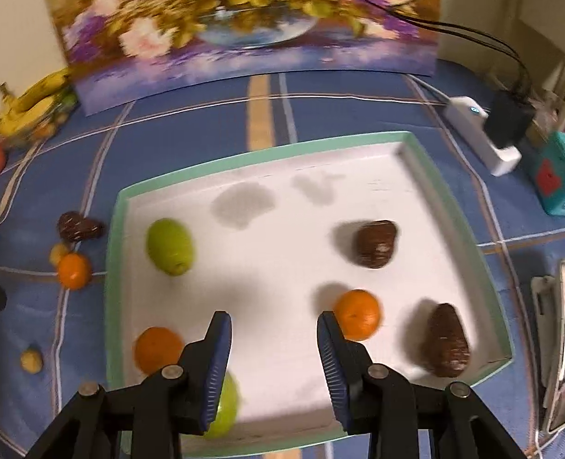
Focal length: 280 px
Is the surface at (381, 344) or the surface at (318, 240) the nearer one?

the surface at (381, 344)

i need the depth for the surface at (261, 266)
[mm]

214 mm

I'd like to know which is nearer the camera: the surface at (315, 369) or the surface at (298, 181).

the surface at (315, 369)

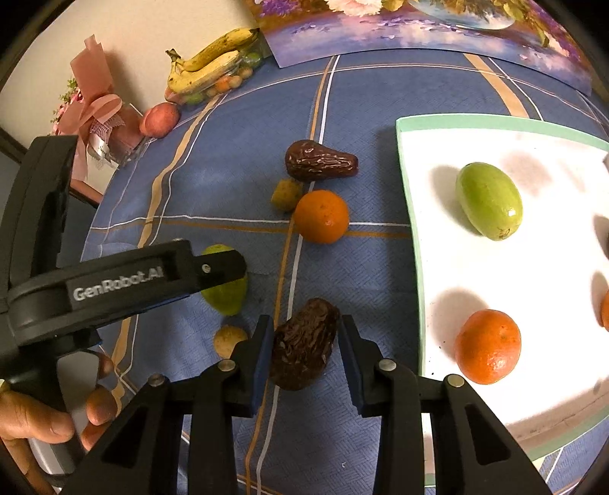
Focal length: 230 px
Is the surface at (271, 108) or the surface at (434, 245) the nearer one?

the surface at (434, 245)

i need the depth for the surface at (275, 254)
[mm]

169 mm

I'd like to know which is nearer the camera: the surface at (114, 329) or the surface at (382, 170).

the surface at (382, 170)

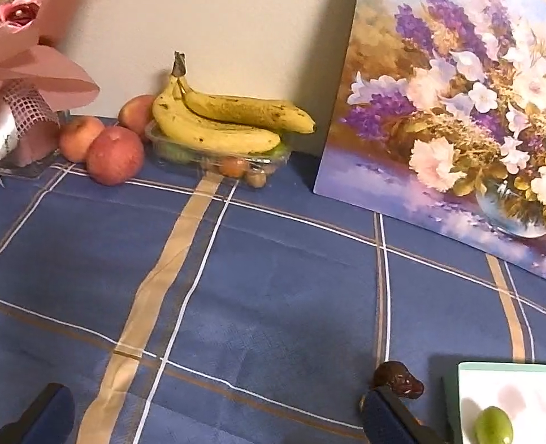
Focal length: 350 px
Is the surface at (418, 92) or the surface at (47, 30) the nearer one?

the surface at (47, 30)

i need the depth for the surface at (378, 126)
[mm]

405 mm

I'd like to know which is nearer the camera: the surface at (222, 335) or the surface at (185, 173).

the surface at (222, 335)

